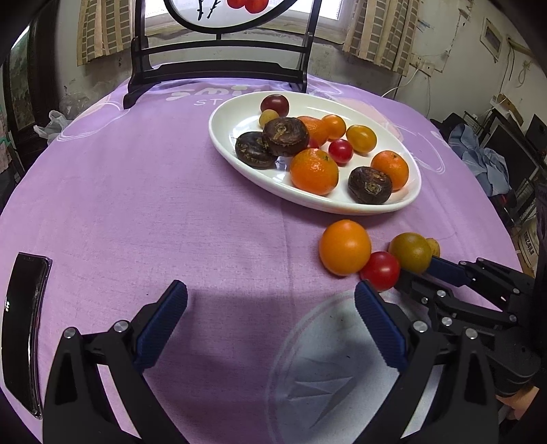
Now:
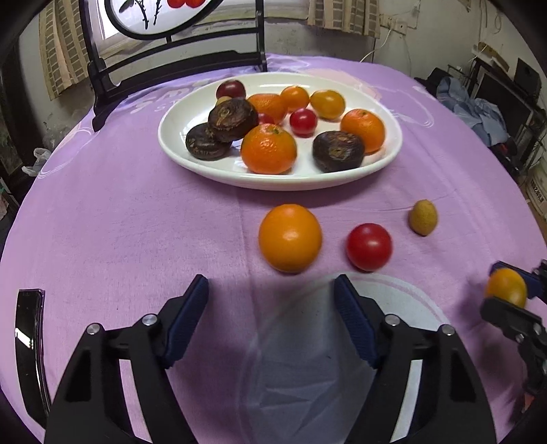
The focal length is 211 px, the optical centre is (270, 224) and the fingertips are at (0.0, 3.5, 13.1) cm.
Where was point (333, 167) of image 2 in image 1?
[366, 199]
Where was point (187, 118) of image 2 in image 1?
[234, 122]
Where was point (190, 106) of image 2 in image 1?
[236, 110]
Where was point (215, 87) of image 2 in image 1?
[260, 98]
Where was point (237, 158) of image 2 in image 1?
[283, 173]
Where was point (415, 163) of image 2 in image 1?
[426, 205]
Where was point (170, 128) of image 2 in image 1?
[218, 127]
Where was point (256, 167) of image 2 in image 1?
[305, 186]
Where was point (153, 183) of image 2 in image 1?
[195, 176]
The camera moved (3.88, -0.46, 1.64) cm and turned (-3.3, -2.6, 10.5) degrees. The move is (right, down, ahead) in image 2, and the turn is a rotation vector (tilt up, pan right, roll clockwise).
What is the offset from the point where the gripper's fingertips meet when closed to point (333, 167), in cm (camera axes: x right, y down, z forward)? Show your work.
In image 1: (366, 199)
Lens distortion: too large to triangulate
Depth ~ 14.9 cm
Right of the camera ~ 4.8 cm
Down from the camera ~ -4.3 cm
Offset = (right, down, depth) - fingertips = (4.8, -4.3, 14.9) - (0.0, 3.5, 13.1) = (4.8, -7.8, 1.8) cm
Is that point where the fingertips would close? no
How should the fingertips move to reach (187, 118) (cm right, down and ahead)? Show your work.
In image 1: (234, 122)
Lens distortion: too large to triangulate
Depth ~ 21.4 cm
Right of the camera ~ -9.8 cm
Down from the camera ~ -12.7 cm
Offset = (right, down, depth) - fingertips = (-9.8, -12.7, 21.4) - (0.0, 3.5, 13.1) = (-9.8, -16.2, 8.3) cm
Is that point where the fingertips would close? no
